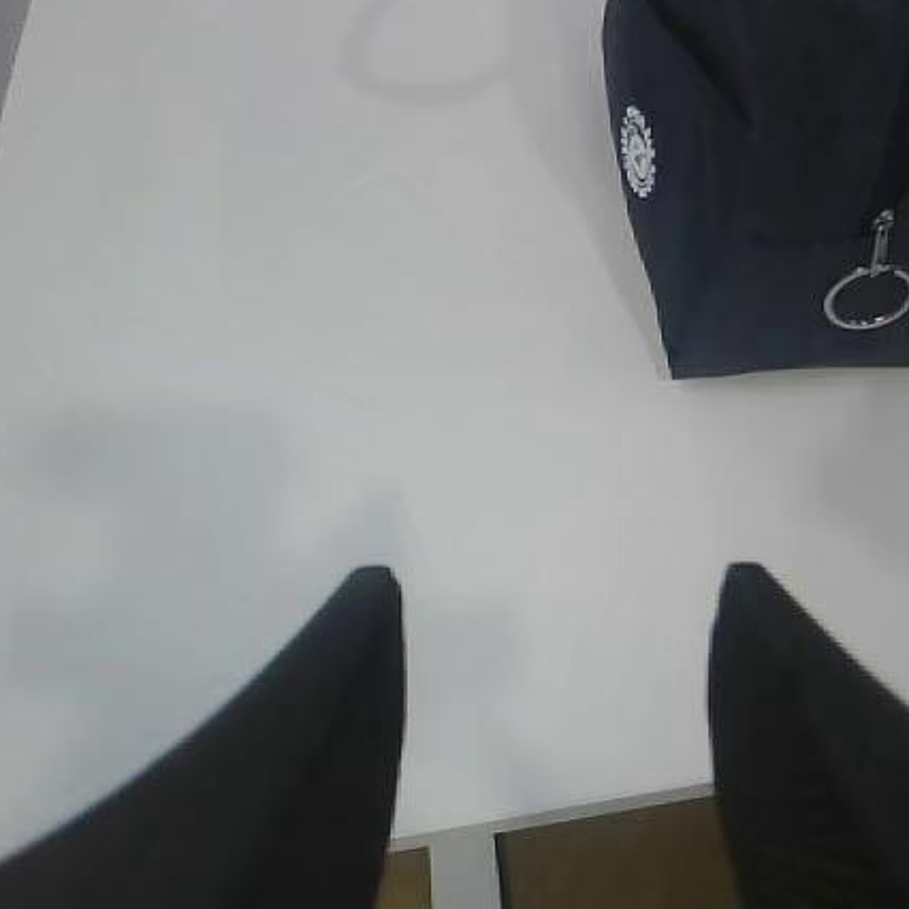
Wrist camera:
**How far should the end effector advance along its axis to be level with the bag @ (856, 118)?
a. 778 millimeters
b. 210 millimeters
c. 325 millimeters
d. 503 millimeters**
b. 210 millimeters

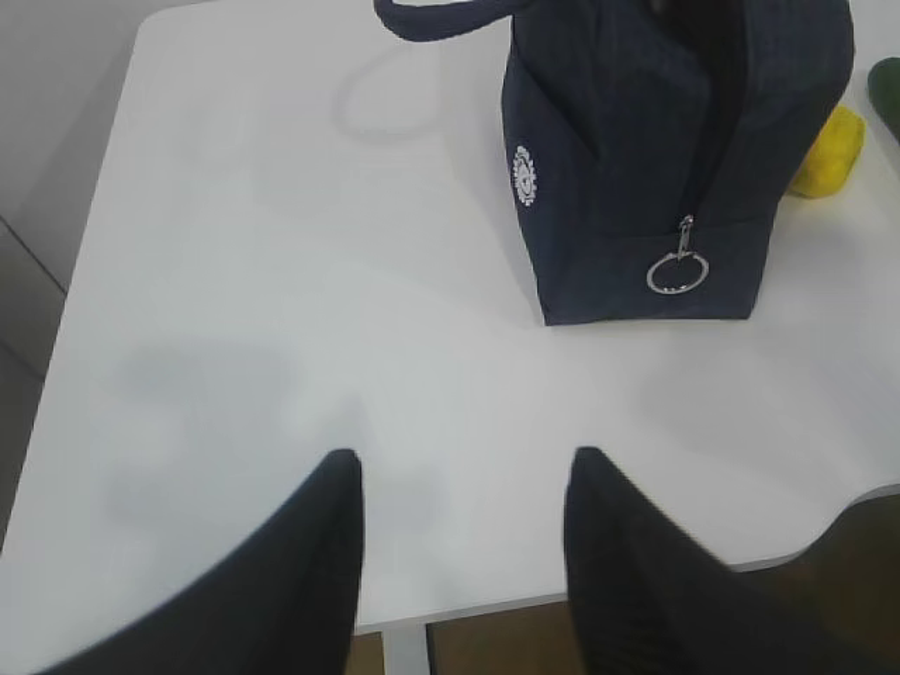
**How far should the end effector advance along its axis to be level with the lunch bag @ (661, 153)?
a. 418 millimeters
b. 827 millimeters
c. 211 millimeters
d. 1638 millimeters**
c. 211 millimeters

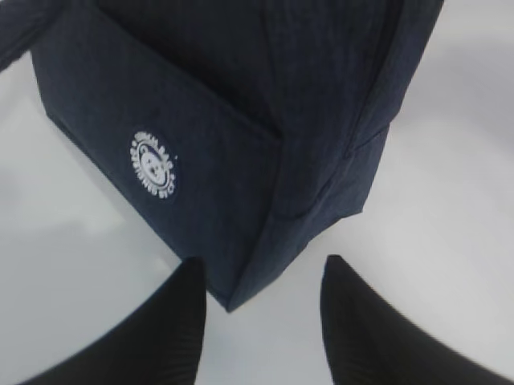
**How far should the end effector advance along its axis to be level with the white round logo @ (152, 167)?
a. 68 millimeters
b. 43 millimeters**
a. 68 millimeters

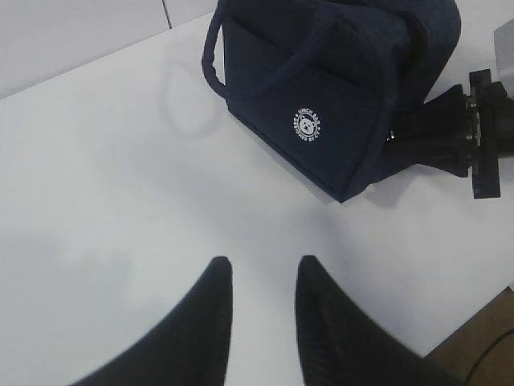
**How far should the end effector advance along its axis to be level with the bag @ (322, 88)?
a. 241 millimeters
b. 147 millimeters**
a. 241 millimeters

